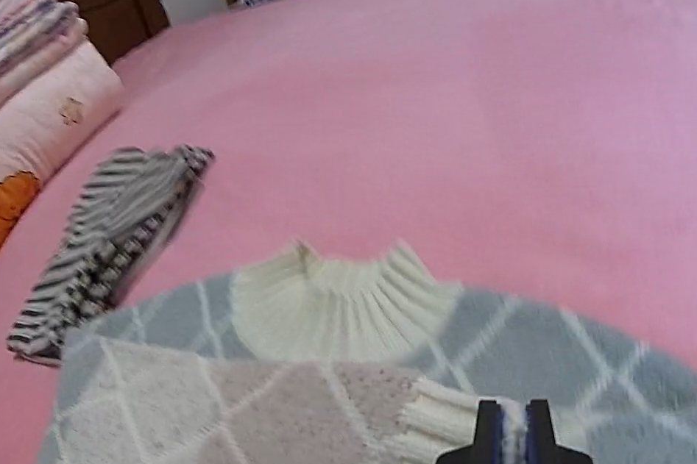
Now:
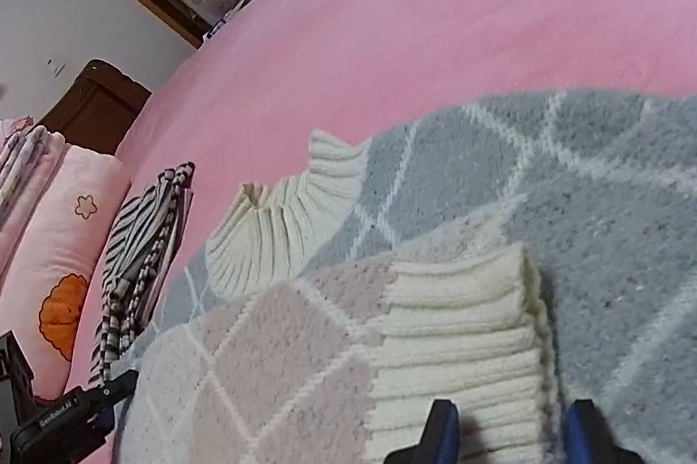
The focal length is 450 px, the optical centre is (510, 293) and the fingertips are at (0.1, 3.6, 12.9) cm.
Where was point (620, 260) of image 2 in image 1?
out of view
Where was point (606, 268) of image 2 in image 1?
out of view
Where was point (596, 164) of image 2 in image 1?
[668, 419]
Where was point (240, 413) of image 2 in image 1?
out of view
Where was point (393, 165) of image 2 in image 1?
[479, 324]
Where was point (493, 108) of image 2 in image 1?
[590, 330]
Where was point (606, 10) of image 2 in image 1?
[678, 266]
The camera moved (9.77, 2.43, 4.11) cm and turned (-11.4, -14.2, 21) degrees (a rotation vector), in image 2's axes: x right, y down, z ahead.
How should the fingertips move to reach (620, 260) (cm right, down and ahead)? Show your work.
Same point in image 1: out of view, so can't triangulate
Depth ≈ 12.4 cm
Right of the camera = (x - centre x) * depth / focal length = (620 - 510) * 12.4 / 450 = 3.0 cm
Down from the camera = (y - centre y) * depth / focal length = (260 - 293) * 12.4 / 450 = -0.9 cm
Offset = (right, down, depth) - fingertips = (3.0, -0.9, 12.4) - (0.1, 3.6, 12.9) = (2.9, -4.5, -0.5) cm
Would closing now pinch that exact spot? no
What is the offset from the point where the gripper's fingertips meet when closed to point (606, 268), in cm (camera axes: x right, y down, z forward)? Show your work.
Same point in image 1: out of view, so can't triangulate
Depth ≈ 12.5 cm
Right of the camera = (x - centre x) * depth / focal length = (606 - 510) * 12.5 / 450 = 2.7 cm
Down from the camera = (y - centre y) * depth / focal length = (268 - 293) * 12.5 / 450 = -0.7 cm
Offset = (right, down, depth) - fingertips = (2.7, -0.7, 12.5) - (0.1, 3.6, 12.9) = (2.6, -4.3, -0.4) cm
Would closing now pinch that exact spot? no
